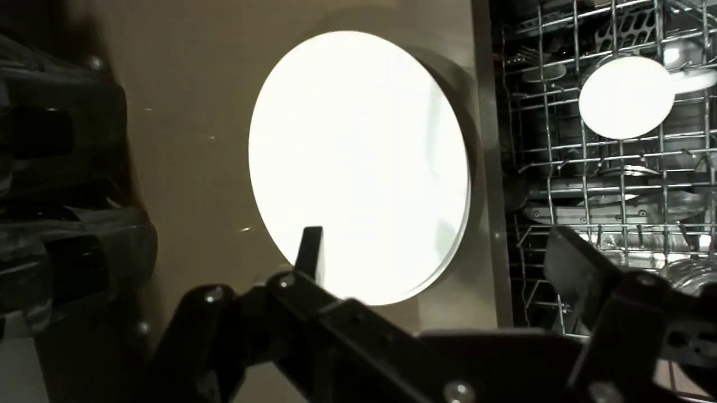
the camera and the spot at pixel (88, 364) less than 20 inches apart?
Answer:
nope
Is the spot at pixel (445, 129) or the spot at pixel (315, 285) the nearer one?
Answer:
spot at pixel (315, 285)
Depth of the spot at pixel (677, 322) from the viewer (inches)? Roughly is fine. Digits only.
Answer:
4
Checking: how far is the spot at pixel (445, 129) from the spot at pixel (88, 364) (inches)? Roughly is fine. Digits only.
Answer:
27
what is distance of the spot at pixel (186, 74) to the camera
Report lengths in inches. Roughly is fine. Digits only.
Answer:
18
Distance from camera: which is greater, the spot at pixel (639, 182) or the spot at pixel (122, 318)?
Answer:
spot at pixel (122, 318)
